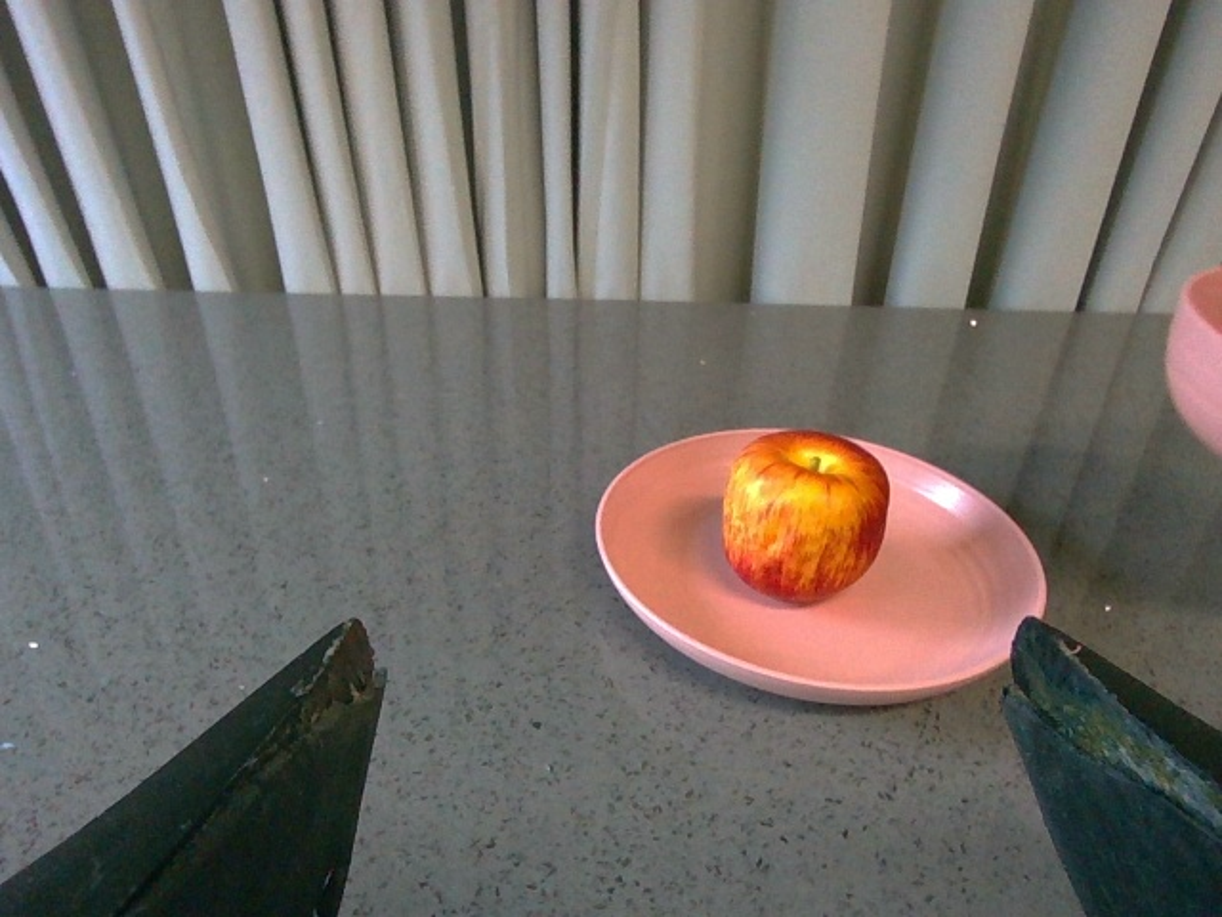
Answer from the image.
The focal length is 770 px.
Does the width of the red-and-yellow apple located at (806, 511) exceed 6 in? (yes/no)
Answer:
No.
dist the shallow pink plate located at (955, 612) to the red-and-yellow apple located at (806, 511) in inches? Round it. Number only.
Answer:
4
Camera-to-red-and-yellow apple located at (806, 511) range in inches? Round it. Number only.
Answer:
12
